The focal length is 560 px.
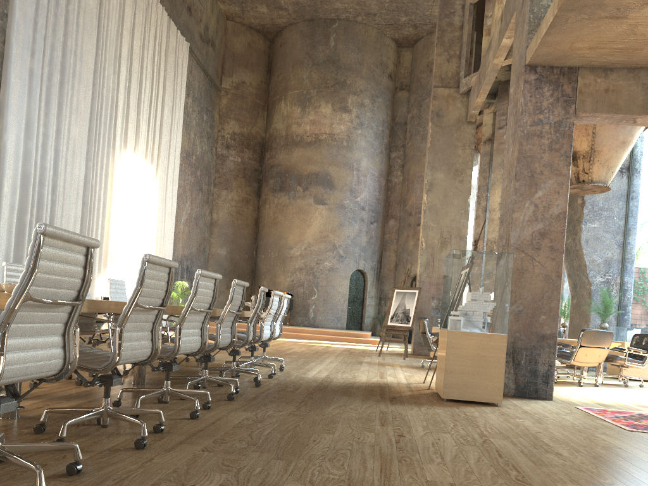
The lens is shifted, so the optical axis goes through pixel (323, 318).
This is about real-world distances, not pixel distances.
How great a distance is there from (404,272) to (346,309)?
270cm

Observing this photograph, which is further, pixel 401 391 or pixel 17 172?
pixel 17 172

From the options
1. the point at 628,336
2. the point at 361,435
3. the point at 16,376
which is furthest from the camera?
the point at 628,336

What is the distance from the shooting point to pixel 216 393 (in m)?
4.99

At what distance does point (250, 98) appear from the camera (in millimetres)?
21463

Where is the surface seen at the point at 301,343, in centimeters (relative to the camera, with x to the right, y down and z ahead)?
(-61, 68, 1500)

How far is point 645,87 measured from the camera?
249 inches

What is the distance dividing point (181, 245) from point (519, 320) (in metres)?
13.6

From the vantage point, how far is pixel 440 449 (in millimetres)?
3443

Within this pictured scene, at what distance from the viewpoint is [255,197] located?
22.0 metres

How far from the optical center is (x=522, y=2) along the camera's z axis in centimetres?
680

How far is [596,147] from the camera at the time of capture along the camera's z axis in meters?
10.4

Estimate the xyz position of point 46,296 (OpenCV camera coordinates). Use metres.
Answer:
(-1.07, -0.08, 2.14)

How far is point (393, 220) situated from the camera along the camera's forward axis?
71.8 ft

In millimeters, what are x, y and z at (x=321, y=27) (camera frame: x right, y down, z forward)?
(-104, -10574, 20231)

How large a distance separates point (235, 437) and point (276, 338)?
4.41 m

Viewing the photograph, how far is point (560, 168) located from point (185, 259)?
1405 cm

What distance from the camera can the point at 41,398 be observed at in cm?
413

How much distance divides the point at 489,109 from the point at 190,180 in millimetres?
9589

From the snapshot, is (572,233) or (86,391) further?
(572,233)

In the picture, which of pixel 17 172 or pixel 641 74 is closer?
pixel 641 74

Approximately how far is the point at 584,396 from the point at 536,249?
83.7 inches

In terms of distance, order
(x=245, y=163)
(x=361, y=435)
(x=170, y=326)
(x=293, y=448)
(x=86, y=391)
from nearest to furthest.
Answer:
(x=293, y=448)
(x=361, y=435)
(x=86, y=391)
(x=170, y=326)
(x=245, y=163)
